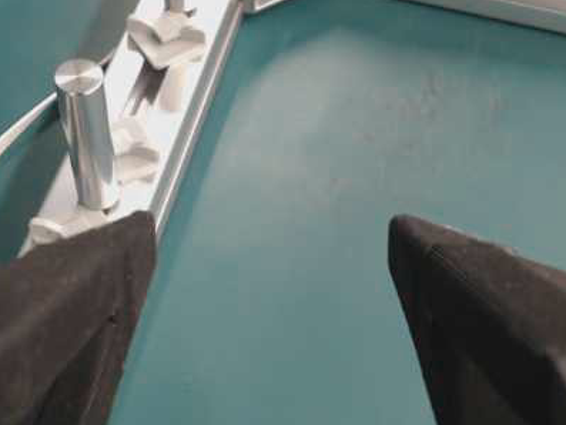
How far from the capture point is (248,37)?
12.92 inches

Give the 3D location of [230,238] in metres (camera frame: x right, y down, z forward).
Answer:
(-0.016, 0.008, 0.281)

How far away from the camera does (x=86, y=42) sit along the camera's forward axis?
12.54 inches

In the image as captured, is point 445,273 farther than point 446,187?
No

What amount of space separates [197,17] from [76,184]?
0.081m

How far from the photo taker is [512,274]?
0.122 meters

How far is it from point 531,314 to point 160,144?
0.177m

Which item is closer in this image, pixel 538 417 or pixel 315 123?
pixel 538 417

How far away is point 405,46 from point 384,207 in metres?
0.073

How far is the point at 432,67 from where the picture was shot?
329 mm

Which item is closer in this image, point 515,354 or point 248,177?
point 515,354

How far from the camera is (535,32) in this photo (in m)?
0.344

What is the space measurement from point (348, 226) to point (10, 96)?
0.398 ft

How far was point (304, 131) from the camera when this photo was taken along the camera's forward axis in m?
0.307

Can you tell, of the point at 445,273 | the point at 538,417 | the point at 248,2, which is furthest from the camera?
the point at 248,2

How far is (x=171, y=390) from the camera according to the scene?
0.251m

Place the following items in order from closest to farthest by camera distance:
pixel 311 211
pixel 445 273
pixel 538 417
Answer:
pixel 538 417 → pixel 445 273 → pixel 311 211

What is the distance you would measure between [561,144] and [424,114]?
0.155ft

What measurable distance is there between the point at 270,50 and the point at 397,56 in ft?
0.151

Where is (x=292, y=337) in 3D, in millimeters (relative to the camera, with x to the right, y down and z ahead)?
(3, 36, 264)

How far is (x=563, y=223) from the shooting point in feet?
0.967

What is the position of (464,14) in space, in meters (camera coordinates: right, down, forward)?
(0.069, -0.075, 0.345)

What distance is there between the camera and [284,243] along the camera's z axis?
28.1cm
